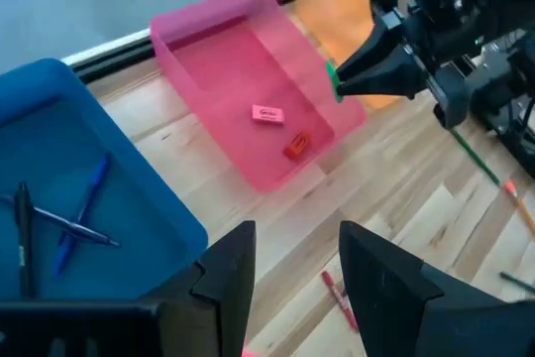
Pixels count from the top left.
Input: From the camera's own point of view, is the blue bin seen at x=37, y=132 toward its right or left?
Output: left
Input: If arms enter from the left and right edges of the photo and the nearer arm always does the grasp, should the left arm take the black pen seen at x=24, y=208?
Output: yes
